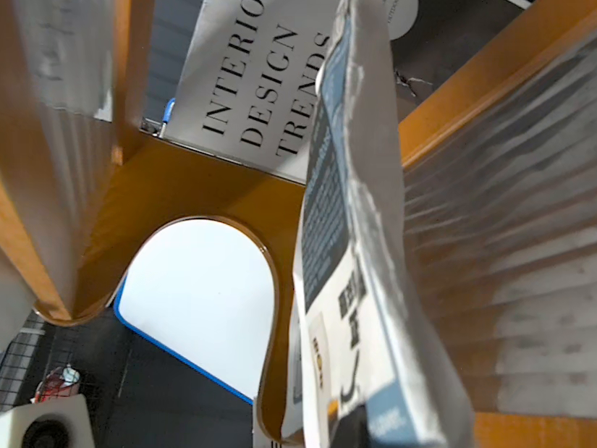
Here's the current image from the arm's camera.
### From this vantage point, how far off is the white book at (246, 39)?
Depth: 30.6 cm.

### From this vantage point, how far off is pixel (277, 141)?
Depth: 33.3 cm.

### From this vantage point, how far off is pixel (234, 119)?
Depth: 32.4 cm.

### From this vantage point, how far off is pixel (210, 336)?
Depth: 55.3 cm.

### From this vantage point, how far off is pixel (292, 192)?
Depth: 34.1 cm.

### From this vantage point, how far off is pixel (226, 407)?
Depth: 75.6 cm.

